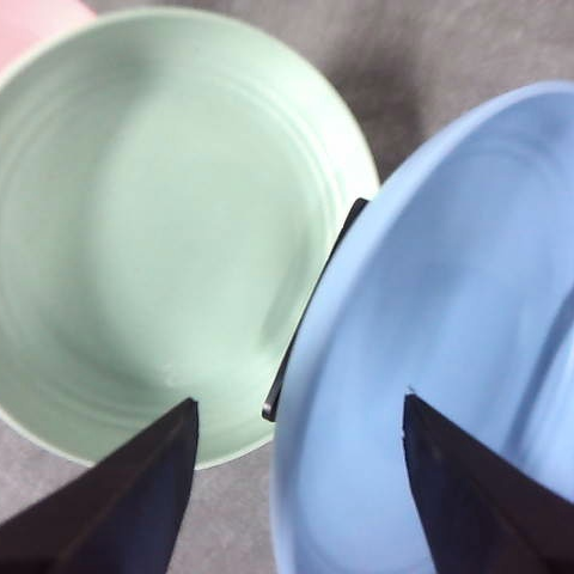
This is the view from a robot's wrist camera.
**Question:** In the robot's wrist image, does the tool tip move up or down to aim at the pale green plate at x=151, y=184? Answer in a sentence.
**Answer:** For pointing at the pale green plate at x=151, y=184, the required shift in the wrist image is up.

**Question:** How far does the pale green plate at x=151, y=184 sit to either side of the jaws? A rough figure will do. Answer in a sentence.
**Answer:** Compared with the fingertips, the pale green plate at x=151, y=184 sits off to the side by 7cm left.

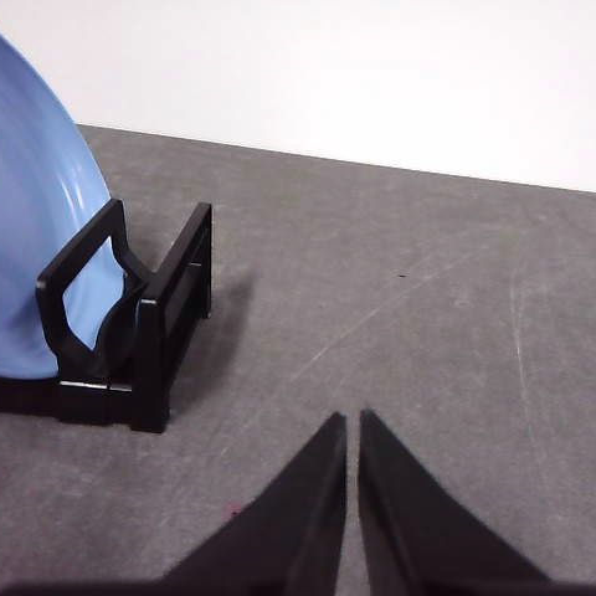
**Question:** In the robot's wrist image, does the tool tip move up or down to aim at the blue plate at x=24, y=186? Answer in a sentence.
**Answer:** For pointing at the blue plate, the required shift in the wrist image is up.

**Question:** How far does the blue plate sit to either side of the jaws? A rough figure will do. Answer in a sentence.
**Answer:** Compared with the fingertips, the blue plate sits off to the side by 19cm left.

